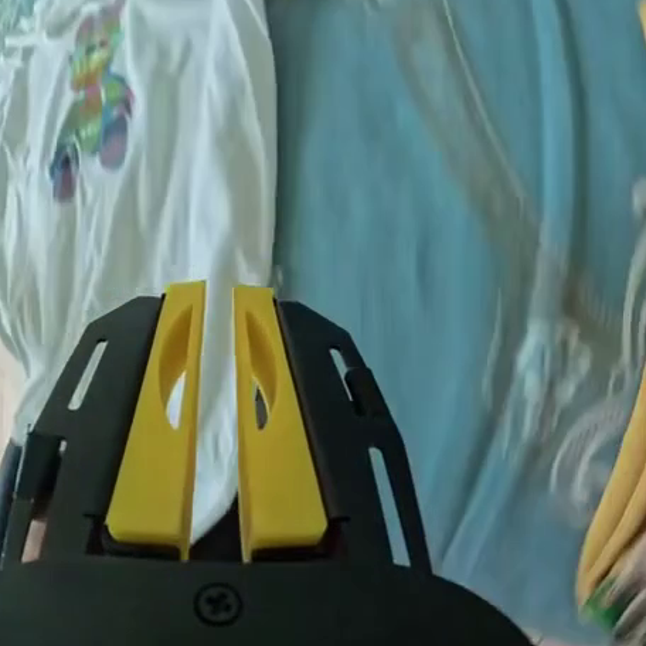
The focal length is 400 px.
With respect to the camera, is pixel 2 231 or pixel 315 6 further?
pixel 2 231

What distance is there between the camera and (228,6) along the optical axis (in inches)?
11.33

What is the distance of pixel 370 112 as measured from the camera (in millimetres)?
252

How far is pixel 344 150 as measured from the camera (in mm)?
262

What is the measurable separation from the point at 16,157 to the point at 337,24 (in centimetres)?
57.7

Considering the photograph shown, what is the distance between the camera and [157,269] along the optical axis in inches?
13.51

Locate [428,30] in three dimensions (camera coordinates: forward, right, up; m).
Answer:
(0.227, 0.084, 0.195)

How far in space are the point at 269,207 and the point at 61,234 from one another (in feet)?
1.059

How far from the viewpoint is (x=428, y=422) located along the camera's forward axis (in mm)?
246

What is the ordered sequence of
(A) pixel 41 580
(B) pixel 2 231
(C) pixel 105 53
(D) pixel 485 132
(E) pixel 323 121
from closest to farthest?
1. (A) pixel 41 580
2. (D) pixel 485 132
3. (E) pixel 323 121
4. (C) pixel 105 53
5. (B) pixel 2 231

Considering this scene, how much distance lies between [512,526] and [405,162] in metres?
0.238

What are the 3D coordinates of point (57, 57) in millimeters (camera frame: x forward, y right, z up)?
(425, -385, 414)

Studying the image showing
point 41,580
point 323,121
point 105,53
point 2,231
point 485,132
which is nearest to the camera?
point 41,580

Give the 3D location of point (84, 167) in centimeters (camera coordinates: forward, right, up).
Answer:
(39.7, -28.4, 19.1)

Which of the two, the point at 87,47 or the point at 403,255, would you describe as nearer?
the point at 403,255

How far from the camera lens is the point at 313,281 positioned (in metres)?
0.277

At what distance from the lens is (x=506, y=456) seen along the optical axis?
226mm

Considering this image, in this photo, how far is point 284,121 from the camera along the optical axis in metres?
0.280

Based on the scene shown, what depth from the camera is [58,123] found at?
16.68 inches

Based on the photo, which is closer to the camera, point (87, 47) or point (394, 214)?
point (394, 214)

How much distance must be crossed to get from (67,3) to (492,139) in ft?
2.163

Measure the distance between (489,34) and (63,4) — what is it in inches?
25.34

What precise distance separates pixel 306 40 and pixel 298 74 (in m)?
0.031
